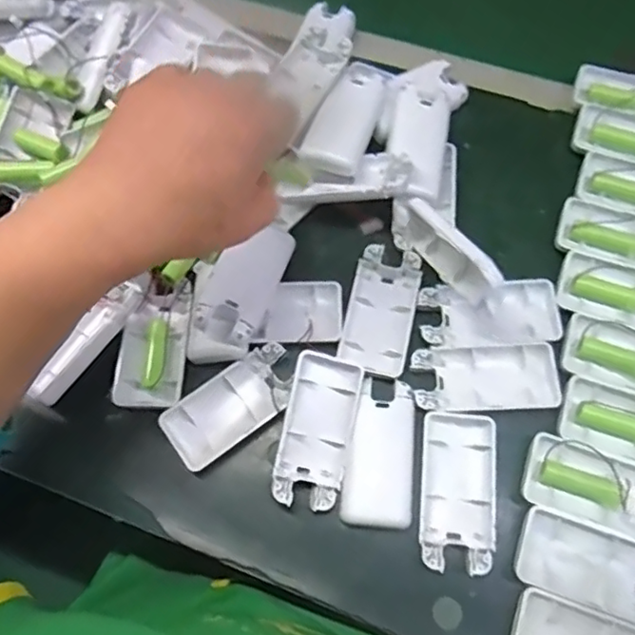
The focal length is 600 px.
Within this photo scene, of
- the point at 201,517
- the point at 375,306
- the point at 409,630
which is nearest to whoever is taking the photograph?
the point at 409,630

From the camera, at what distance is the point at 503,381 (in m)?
0.419

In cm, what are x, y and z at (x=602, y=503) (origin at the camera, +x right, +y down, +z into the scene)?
(18.1, 11.8, 37.8)

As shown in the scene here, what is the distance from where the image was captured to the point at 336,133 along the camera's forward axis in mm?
437

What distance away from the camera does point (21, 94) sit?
0.454 metres

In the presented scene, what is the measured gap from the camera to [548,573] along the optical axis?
1.184 feet

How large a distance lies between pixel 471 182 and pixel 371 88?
10.7 cm

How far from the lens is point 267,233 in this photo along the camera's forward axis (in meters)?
0.423

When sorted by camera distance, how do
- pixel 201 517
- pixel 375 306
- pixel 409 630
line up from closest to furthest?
pixel 409 630 → pixel 201 517 → pixel 375 306

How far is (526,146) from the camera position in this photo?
18.72 inches

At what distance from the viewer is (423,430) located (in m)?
0.387

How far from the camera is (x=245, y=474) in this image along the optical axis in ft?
1.305

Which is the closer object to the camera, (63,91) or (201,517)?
(201,517)

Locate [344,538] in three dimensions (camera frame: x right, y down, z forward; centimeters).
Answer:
(1.7, 13.8, 37.2)

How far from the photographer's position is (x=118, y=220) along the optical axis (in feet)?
0.880

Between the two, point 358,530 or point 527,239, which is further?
point 527,239

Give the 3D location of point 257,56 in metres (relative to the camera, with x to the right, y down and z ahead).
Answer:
(-0.047, -0.202, 0.460)

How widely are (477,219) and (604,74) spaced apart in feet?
0.556

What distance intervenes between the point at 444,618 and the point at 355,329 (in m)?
0.190

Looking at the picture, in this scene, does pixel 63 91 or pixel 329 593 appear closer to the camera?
pixel 329 593

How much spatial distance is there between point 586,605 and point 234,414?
0.794ft

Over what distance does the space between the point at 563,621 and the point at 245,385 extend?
9.53 inches

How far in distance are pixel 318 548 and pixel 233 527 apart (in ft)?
0.189
